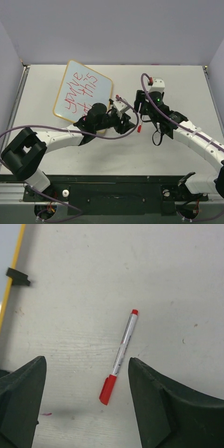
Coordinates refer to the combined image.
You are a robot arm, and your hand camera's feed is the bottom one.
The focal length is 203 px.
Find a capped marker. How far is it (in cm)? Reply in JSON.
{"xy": [120, 357], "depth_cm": 29.4}
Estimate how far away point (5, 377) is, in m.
0.100
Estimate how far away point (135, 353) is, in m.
0.294
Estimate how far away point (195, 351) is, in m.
0.281
